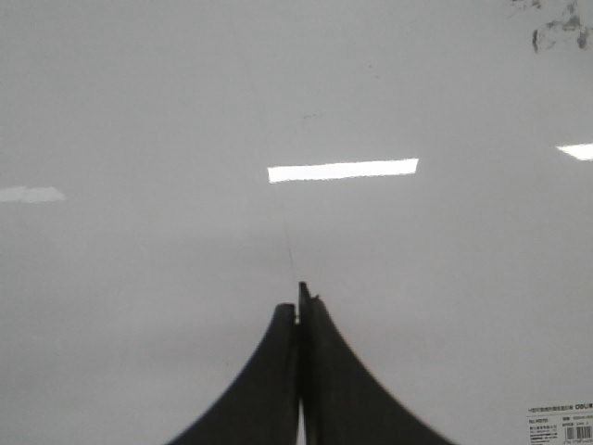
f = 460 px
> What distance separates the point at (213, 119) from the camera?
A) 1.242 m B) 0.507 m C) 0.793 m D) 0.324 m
D)
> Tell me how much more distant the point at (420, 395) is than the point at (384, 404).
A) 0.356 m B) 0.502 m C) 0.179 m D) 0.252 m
D)
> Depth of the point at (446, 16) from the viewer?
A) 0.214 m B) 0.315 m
B)
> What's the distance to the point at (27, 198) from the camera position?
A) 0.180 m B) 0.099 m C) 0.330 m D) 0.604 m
C)
